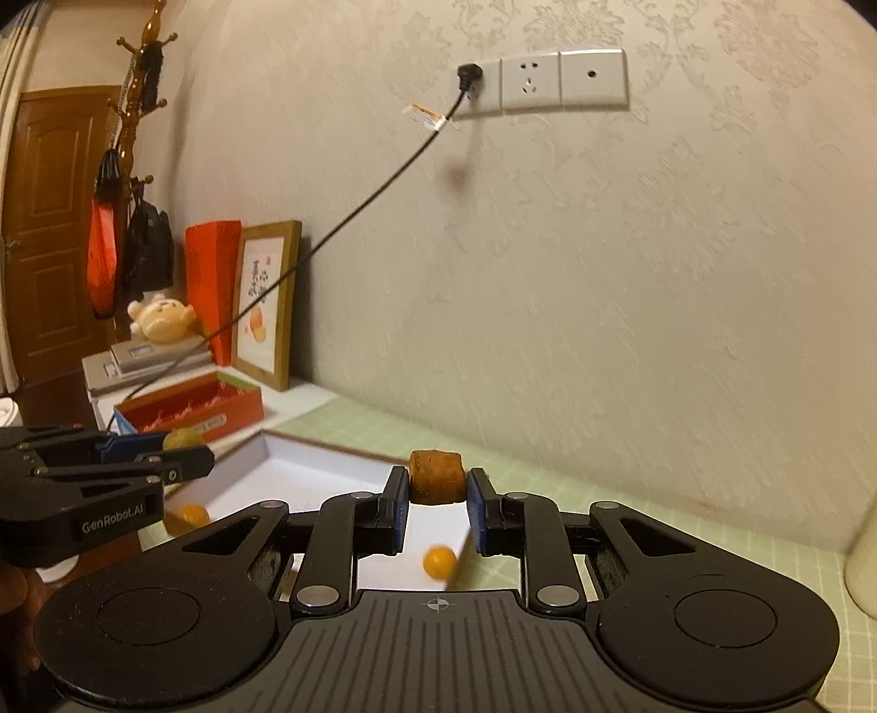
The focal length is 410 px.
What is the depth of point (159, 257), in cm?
112.2
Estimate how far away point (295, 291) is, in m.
0.847
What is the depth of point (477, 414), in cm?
63.9
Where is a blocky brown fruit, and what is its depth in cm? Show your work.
Pixel: (437, 476)
Edge pixels: (436, 449), (438, 504)
Span in the image = √((438 − 436)² + (504 − 449)²) = 55 px
True span ≈ 1.9 cm
Depth = focal length × true span ÷ span in the image = 410 × 1.9 ÷ 55 = 14.2 cm
